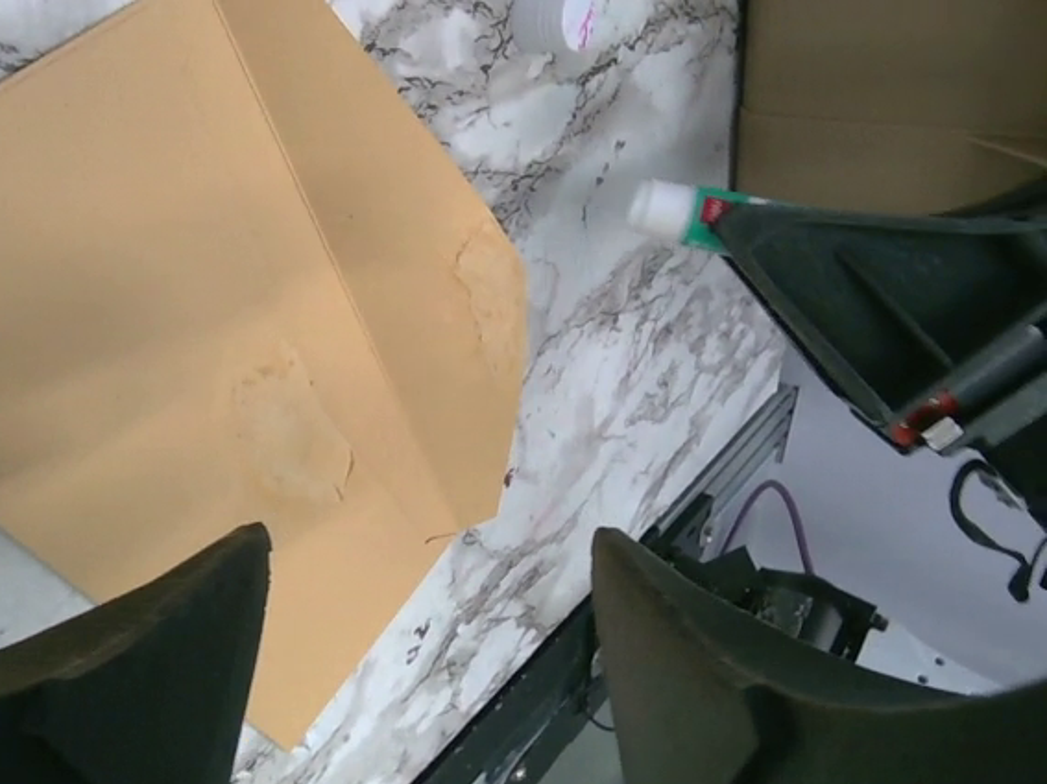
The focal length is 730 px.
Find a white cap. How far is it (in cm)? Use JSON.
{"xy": [549, 26], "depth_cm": 23.3}
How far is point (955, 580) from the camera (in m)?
0.72
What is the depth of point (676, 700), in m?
0.09
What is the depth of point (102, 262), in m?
0.16
